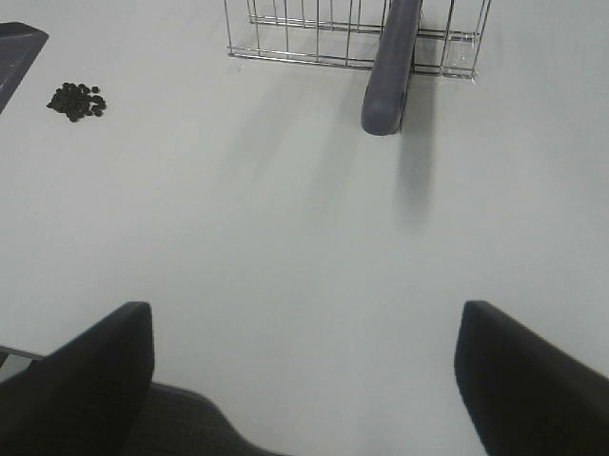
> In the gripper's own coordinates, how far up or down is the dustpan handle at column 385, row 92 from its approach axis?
3 centimetres up
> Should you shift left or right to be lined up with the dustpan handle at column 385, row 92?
right
